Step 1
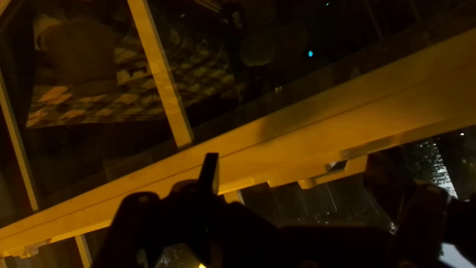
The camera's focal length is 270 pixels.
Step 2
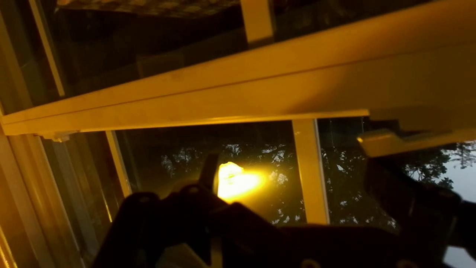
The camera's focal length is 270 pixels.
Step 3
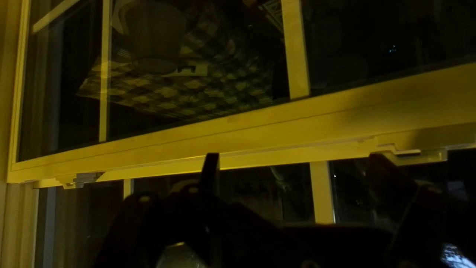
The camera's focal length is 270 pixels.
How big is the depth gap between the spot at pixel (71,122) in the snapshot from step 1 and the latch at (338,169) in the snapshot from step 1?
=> About 14.7 cm.
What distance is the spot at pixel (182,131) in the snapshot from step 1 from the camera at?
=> About 21.1 cm.
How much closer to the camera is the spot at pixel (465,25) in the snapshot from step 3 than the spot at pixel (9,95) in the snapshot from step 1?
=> 16.9 cm.
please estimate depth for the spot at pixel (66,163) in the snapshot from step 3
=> About 37.2 cm.
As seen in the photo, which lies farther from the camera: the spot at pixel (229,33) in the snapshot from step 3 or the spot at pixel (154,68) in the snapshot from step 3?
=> The spot at pixel (154,68) in the snapshot from step 3.
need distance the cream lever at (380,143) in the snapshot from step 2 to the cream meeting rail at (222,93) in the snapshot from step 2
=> About 8.0 cm.
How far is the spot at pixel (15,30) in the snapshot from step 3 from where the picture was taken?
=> About 52.4 cm.
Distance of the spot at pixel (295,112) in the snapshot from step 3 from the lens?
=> About 19.8 cm.
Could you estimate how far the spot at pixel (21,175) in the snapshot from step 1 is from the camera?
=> About 35.4 cm.
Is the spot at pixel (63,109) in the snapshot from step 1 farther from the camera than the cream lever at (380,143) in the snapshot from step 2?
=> Yep.
